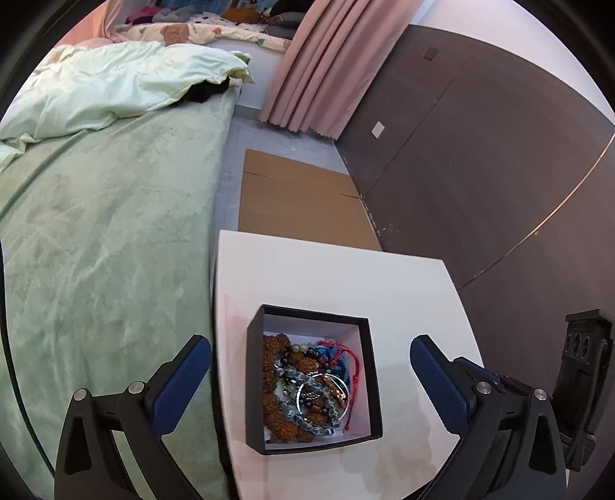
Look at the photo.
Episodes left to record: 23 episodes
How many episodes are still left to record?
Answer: 23 episodes
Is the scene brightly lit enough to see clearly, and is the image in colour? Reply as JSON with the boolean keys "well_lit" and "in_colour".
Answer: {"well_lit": true, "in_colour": true}
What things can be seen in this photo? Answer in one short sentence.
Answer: There is an open box of beads and bracelets on a white table, a bed with green covers, a pink curtain, flat cardboard on the floor, a dark wall and parts of a gripper.
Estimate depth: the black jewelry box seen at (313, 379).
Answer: The depth is 189 millimeters.
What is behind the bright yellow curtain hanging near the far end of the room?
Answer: The curtain is pink, not yellow.
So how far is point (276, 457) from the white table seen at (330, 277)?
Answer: Somewhere around 226 millimeters.
